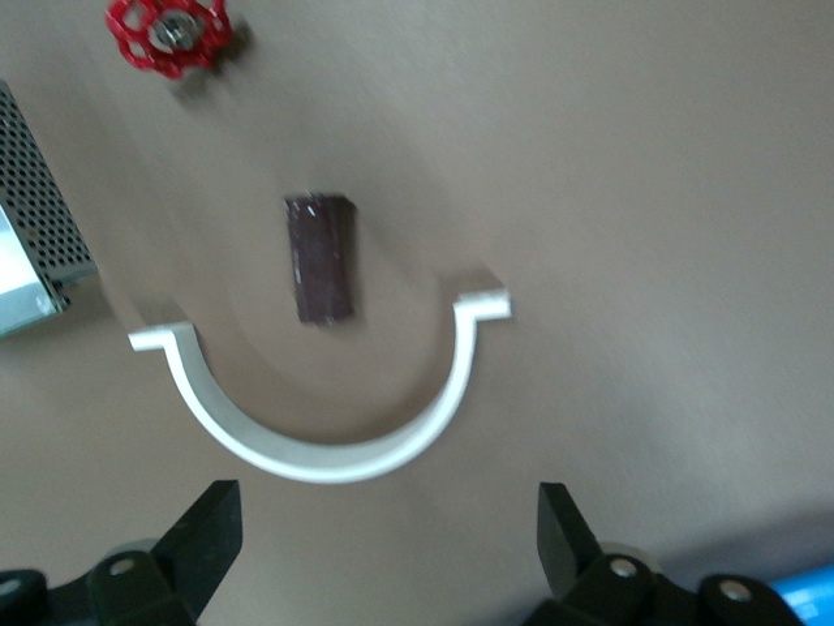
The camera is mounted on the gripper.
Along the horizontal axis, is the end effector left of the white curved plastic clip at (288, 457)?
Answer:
no
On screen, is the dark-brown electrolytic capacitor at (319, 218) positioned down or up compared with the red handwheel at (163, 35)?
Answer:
down
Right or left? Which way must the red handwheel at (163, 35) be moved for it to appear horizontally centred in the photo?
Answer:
right
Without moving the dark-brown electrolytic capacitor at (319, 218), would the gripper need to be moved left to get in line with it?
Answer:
yes
